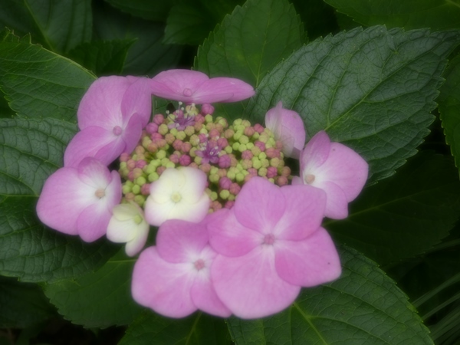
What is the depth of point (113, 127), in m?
0.435
